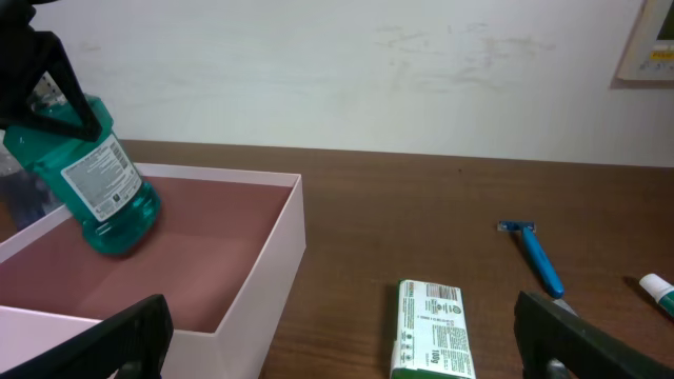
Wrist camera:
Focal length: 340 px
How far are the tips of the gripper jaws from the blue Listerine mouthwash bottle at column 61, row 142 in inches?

10.9 inches

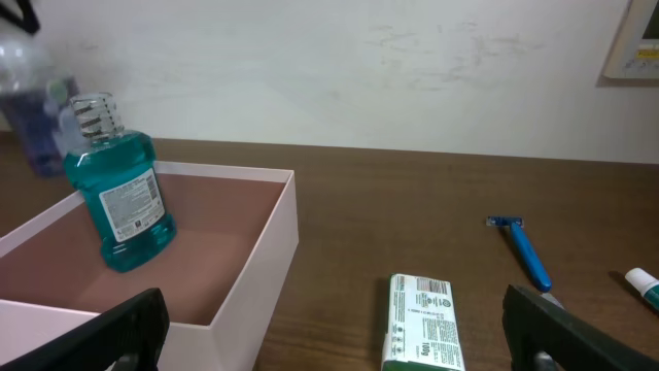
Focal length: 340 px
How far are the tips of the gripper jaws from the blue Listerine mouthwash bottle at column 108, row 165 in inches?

11.5 inches

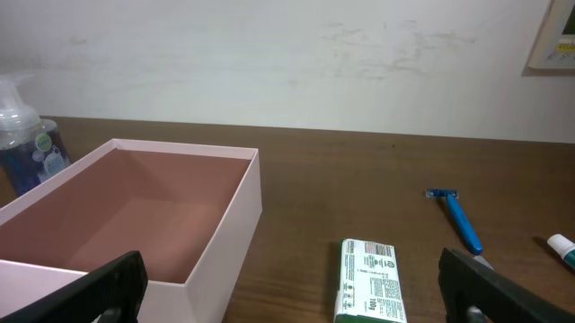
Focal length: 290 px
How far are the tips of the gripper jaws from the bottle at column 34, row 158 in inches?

16.9 inches

